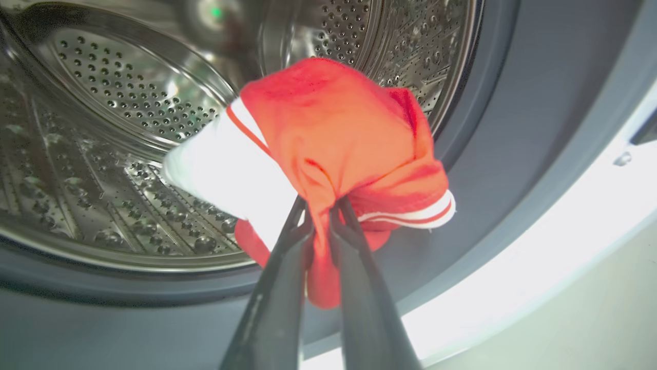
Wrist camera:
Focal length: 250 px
Input: In terms of distance from the camera, by what margin does the point at [480, 214] exceed the point at [220, 172]?
(A) 0.9 in (B) 1.3 in
Output: (B)
Input: In terms of distance from the camera, by what margin does the point at [450, 297] exceed the point at [225, 150]?
(A) 1.3 in (B) 2.6 in
Output: (B)
Input: In terms of distance from the camera, by what margin does the point at [194, 259] exceed the point at [54, 278]?
(A) 1.8 in (B) 3.3 in
Output: (B)
Input: Give me the range from the camera to the point at [451, 270].
(A) 13.0 in (B) 6.6 in (C) 25.7 in
Output: (B)
Input: How long would a straight line from the point at [450, 297] to the point at [194, 259] be?
(A) 16.3 in (B) 8.6 in
Output: (B)
